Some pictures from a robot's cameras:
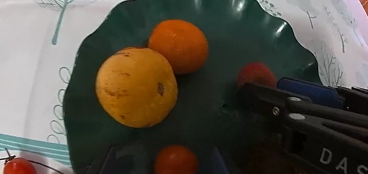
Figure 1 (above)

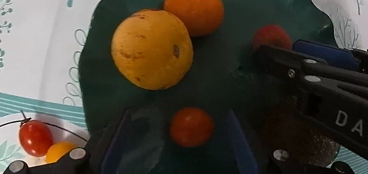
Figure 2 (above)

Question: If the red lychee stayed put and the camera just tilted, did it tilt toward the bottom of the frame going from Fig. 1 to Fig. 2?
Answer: Yes

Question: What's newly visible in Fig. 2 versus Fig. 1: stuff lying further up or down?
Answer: Down

